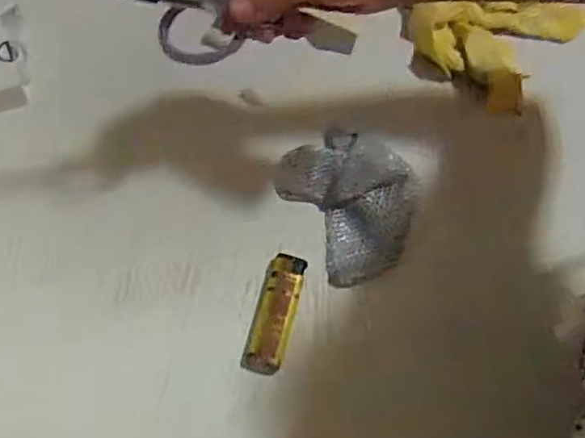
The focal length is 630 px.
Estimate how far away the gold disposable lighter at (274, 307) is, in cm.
44.2
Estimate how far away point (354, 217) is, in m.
0.465
